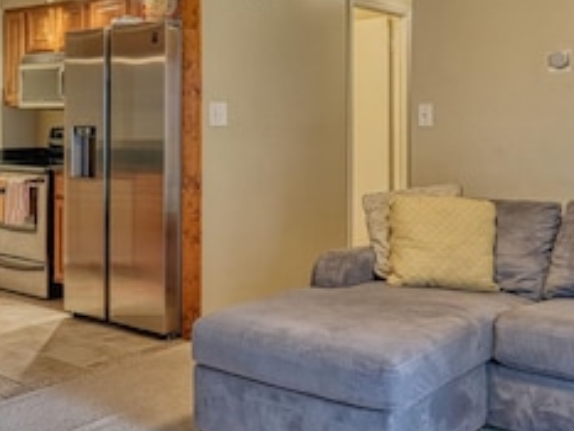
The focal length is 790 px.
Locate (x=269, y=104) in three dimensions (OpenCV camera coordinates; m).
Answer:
(-0.11, -0.67, 4.70)

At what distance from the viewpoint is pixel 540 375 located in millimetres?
2951

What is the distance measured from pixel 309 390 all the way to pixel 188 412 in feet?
2.92

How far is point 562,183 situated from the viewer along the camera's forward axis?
3886 mm

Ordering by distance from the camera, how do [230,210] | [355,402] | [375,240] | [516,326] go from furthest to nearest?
[230,210]
[375,240]
[516,326]
[355,402]

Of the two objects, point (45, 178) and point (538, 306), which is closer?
point (538, 306)

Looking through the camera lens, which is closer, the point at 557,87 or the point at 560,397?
the point at 560,397

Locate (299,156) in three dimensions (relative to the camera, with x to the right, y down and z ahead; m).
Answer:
(0.08, -0.38, 4.96)

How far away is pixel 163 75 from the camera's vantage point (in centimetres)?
425

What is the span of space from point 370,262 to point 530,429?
0.96 m

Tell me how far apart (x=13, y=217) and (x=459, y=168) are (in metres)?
3.02

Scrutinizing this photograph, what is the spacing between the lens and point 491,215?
3.50 meters

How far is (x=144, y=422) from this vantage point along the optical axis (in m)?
3.18

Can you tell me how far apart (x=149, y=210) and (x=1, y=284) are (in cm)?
176

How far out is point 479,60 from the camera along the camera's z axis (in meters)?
4.08

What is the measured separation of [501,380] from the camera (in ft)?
9.96

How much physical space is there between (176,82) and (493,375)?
2.27m

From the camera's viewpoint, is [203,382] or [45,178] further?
[45,178]

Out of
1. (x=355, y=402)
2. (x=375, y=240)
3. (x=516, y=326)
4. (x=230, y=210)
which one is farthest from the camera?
(x=230, y=210)

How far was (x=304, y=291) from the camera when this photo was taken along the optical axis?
3225 millimetres

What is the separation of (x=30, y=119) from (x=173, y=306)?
270cm

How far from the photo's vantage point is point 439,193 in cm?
380

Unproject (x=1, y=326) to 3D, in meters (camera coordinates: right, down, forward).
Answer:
(-1.65, 0.63, 4.58)
